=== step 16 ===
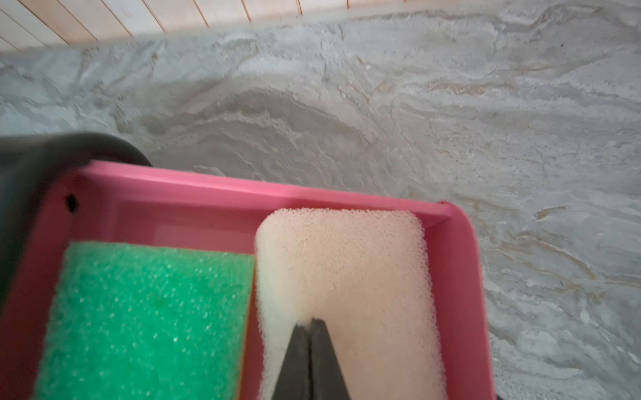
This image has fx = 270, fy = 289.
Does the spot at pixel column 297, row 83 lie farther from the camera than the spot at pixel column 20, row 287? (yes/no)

Yes.

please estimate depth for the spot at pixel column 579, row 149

Around 23.1 cm.

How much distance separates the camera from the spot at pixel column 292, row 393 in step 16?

Around 6.6 cm.

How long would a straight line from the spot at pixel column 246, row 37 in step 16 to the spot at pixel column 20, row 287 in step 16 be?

Around 34.5 cm.

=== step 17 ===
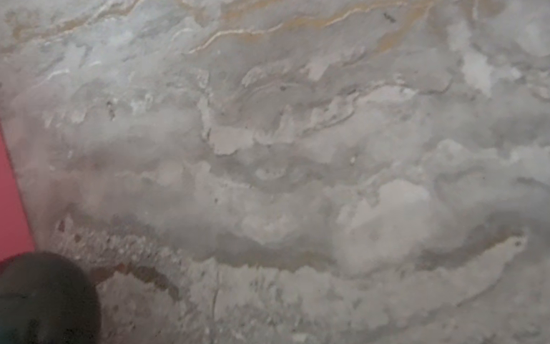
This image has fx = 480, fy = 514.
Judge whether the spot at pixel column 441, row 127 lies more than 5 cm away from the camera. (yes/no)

Yes.

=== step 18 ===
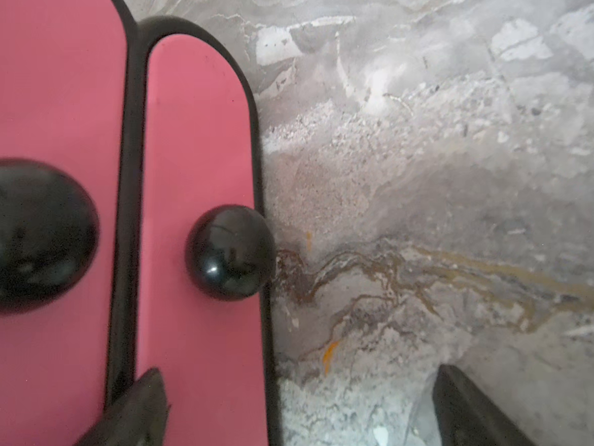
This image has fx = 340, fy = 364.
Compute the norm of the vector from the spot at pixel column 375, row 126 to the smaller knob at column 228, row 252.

Around 7.0 cm.

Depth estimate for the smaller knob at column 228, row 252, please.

Around 11.2 cm.

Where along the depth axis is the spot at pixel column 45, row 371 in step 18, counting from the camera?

Around 8.4 cm.

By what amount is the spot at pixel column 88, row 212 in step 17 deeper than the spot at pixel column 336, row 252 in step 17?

Around 2.4 cm.

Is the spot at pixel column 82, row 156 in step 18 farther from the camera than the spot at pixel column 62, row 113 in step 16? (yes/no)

No.

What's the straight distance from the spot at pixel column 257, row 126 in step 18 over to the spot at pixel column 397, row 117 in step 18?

Around 7.3 cm.

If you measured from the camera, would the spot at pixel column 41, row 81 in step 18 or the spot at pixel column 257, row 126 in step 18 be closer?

The spot at pixel column 41, row 81 in step 18.

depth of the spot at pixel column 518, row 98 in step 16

Around 25.2 cm.

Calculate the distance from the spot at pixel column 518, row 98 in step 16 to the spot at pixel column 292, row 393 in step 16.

Around 30.0 cm.

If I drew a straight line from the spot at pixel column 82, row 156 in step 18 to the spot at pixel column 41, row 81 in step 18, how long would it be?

Around 2.1 cm.

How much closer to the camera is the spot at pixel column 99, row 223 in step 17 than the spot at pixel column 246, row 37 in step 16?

20.5 cm.

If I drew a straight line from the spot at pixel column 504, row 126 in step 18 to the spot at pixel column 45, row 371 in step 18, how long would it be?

Around 13.6 cm.

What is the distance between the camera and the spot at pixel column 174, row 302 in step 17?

Around 12.8 cm.

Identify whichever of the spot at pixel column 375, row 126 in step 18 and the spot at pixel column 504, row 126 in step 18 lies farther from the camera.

The spot at pixel column 375, row 126 in step 18.

